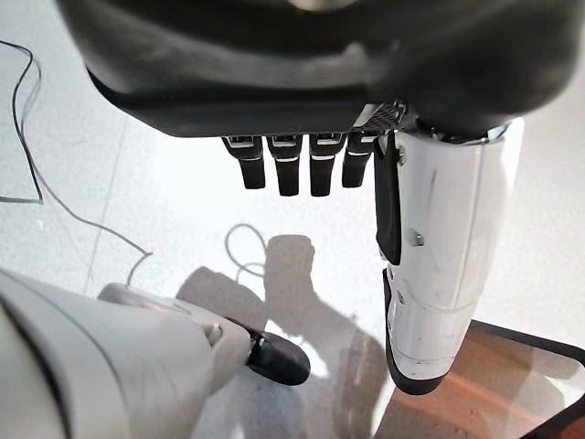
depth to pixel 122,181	23.8 in
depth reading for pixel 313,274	22.7 in
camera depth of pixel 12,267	21.1 in
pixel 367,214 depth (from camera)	25.1 in
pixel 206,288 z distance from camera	21.5 in
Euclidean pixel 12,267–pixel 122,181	9.5 in
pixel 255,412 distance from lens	19.4 in
